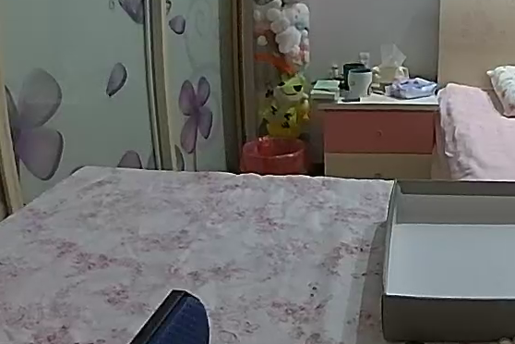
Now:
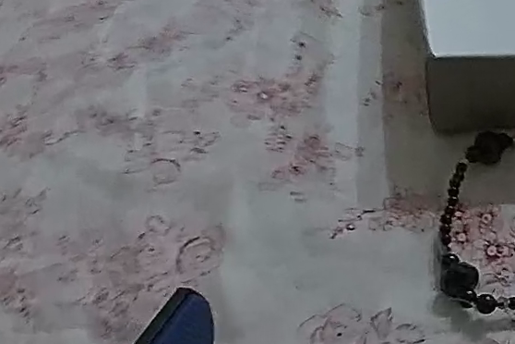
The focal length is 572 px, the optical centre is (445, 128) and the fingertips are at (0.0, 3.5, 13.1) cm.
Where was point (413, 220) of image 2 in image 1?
out of view
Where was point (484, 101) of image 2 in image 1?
[413, 322]
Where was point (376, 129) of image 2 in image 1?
[352, 335]
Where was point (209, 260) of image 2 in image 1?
out of view
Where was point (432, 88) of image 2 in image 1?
[384, 314]
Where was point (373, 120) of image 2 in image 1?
[351, 331]
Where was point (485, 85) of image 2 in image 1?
[414, 313]
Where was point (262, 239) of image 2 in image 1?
out of view
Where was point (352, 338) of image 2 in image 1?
out of view
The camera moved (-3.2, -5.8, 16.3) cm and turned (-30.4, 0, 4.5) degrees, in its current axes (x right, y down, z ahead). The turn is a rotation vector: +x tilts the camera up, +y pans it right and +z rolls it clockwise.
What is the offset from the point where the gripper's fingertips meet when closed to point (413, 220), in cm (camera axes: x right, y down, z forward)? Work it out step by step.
Same point in image 1: out of view, so can't triangulate
Estimated depth ≈ 18.3 cm
Right of the camera = (x − centre x) × depth ÷ focal length = (413 − 445) × 18.3 ÷ 572 = -1.0 cm
Down from the camera = (y − centre y) × depth ÷ focal length = (220 − 128) × 18.3 ÷ 572 = 2.9 cm
Offset = (right, down, depth) − fingertips = (-1.0, 2.9, 18.3) − (0.0, 3.5, 13.1) = (-1.0, -0.6, 5.2) cm
Between the fingers? no
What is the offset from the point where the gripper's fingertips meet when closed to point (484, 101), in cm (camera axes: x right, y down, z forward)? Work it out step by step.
Same point in image 1: (413, 322)
Lens distortion: too large to triangulate
Estimated depth ≈ 19.7 cm
Right of the camera = (x − centre x) × depth ÷ focal length = (484 − 445) × 19.7 ÷ 572 = 1.3 cm
Down from the camera = (y − centre y) × depth ÷ focal length = (101 − 128) × 19.7 ÷ 572 = -0.9 cm
Offset = (right, down, depth) − fingertips = (1.3, -0.9, 19.7) − (0.0, 3.5, 13.1) = (1.3, -4.4, 6.6) cm
Between the fingers? no
